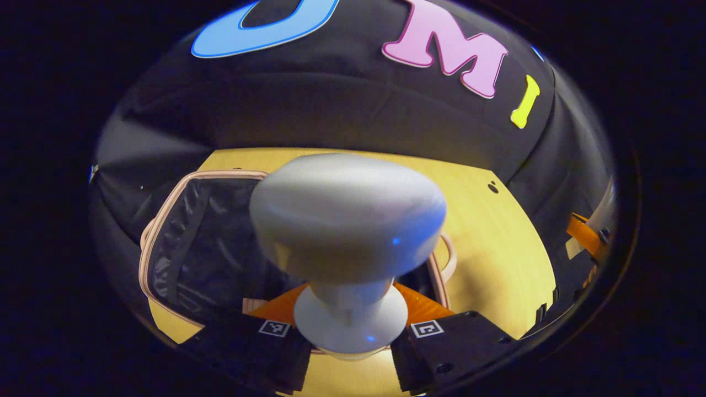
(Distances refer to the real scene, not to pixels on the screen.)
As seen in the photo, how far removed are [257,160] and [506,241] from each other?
0.778 metres

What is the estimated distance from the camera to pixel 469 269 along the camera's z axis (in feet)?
0.996

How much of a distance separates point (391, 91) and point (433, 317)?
0.434m

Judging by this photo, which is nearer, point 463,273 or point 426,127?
point 463,273

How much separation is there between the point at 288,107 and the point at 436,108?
36.4cm

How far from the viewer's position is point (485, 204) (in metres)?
0.488

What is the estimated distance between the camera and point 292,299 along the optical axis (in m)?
0.094

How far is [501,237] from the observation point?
0.393 metres

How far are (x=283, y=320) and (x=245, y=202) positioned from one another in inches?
10.66

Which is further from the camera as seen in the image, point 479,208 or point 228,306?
point 479,208

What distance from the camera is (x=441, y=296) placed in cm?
17.6

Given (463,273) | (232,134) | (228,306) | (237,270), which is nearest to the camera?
(228,306)

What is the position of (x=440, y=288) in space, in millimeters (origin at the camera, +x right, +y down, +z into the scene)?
(107, 126, 186)

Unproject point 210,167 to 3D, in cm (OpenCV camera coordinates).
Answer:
(-42.7, -11.4, 38.2)

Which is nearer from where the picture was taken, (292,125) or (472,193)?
(292,125)

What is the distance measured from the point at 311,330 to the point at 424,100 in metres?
0.489

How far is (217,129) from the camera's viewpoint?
327 millimetres

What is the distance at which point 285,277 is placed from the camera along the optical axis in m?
0.190

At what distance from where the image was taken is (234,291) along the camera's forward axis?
0.157 metres

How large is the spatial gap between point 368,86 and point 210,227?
1.419 ft

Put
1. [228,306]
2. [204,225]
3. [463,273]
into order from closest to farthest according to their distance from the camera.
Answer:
1. [228,306]
2. [204,225]
3. [463,273]

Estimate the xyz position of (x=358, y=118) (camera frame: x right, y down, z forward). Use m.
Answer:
(0.005, -0.230, 0.389)

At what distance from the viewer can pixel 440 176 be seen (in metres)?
0.525
